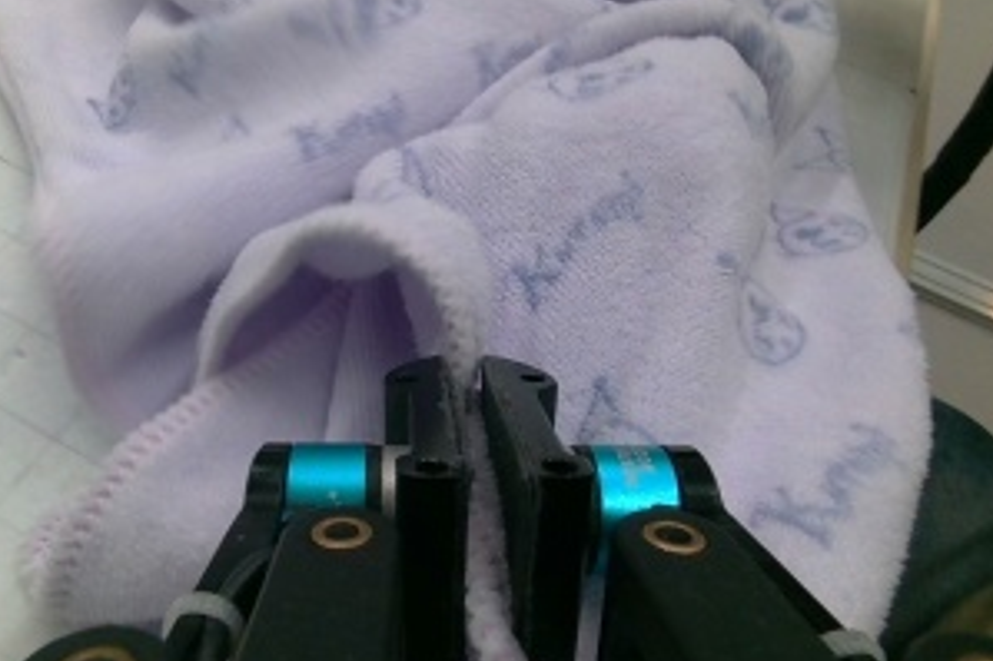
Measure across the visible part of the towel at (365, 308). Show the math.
Real size ≈ 18.8 cm
Edges: (54, 308), (911, 308)
Size in the image = 911 − 54 = 857 px
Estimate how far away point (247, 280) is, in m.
0.12
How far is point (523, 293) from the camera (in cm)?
13.1
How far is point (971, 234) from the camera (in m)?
1.06
